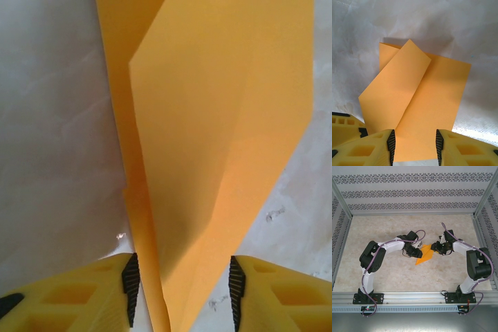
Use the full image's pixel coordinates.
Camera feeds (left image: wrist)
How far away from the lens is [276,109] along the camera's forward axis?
0.121m

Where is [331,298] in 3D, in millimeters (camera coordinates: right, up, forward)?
(38, -31, 60)

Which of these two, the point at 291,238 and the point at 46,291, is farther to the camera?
the point at 291,238

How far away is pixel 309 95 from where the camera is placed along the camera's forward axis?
131 mm

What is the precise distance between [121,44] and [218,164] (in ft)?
0.189

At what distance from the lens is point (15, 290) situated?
0.067m

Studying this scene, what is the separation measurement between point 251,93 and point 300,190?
0.222 feet

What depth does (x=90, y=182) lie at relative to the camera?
93 millimetres

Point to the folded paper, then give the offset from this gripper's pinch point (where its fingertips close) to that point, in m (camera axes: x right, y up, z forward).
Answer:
(214,138), offset (0.013, 0.046, 0.014)

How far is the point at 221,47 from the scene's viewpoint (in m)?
0.100

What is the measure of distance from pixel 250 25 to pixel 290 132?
54 mm

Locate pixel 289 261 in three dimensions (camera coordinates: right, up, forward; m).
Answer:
(0.074, -0.058, 0.158)

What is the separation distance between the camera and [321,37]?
0.413 ft

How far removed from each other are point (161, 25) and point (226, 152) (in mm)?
53

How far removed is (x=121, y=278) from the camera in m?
0.073

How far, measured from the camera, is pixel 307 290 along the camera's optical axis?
66mm

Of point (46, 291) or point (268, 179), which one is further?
point (268, 179)
